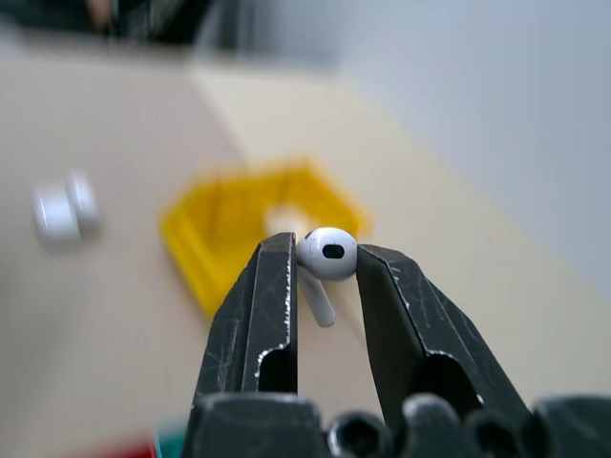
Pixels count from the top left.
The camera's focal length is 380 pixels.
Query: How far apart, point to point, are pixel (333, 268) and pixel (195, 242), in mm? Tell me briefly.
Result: The distance from pixel (333, 268) to pixel (195, 242) is 246 mm.
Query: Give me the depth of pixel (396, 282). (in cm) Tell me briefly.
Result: Along the camera's viewing axis, pixel (396, 282) is 7.1 cm out.
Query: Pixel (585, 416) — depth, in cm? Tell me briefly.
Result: The distance from the camera to pixel (585, 416) is 4.6 cm.
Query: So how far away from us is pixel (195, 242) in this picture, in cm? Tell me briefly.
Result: Pixel (195, 242) has a depth from the camera of 32.1 cm.
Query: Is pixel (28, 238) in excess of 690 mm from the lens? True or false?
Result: false
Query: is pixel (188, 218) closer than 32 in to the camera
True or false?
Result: true
